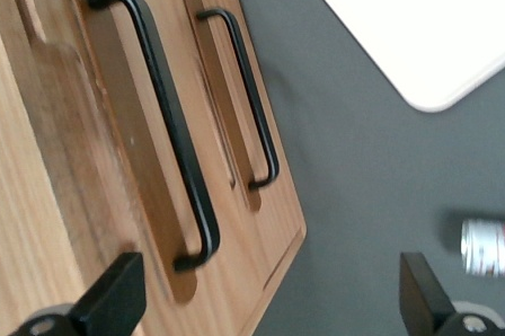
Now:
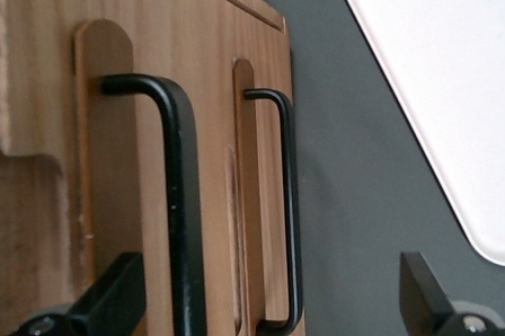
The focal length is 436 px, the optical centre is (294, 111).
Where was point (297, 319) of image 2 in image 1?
[275, 172]
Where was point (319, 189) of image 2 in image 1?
[284, 91]
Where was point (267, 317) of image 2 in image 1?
[256, 179]
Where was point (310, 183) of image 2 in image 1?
[276, 88]
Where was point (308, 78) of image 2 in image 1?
[254, 4]
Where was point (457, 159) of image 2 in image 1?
[383, 39]
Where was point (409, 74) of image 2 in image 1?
out of view
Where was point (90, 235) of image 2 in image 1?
[105, 91]
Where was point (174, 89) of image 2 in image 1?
[132, 1]
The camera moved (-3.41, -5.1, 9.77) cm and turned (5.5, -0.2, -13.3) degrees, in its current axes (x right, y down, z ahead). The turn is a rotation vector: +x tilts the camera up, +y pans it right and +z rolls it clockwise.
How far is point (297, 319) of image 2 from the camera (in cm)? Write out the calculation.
In image 1: (275, 172)
Lens distortion: small
With the camera's turn undone = (275, 172) rotated by (-5.5, 0.2, 13.3) degrees = (258, 209)
Disparity in y = 209 - 319 = -110 px
Pixels from centre = 209 - 111 = 98 px
Depth = (focal length * move down - pixels from centre * move ahead) / disparity = (436 * (-5.1) - 98 * 9.77) / (-110) = (-2223.6 - 957.46) / (-110) = -3181.06 / (-110) = 28.9 cm
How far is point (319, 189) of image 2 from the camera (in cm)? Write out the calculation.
In image 1: (284, 91)
Lens distortion: small
With the camera's turn undone = (284, 91) rotated by (-5.5, 0.2, 13.3) degrees = (286, 131)
Disparity in y = 131 - 189 = -58 px
Pixels from centre = 131 - 111 = 20 px
Depth = (focal length * move down - pixels from centre * move ahead) / disparity = (436 * (-5.1) - 20 * 9.77) / (-58) = (-2223.6 - 195.4) / (-58) = -2419 / (-58) = 41.7 cm
